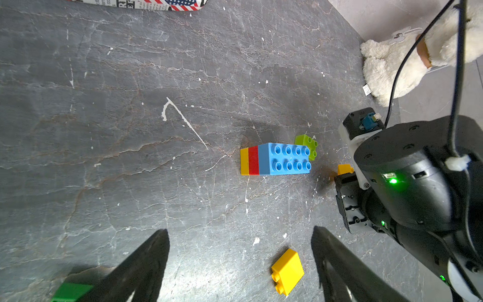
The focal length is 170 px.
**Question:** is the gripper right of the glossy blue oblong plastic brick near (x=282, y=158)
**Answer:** Nope.

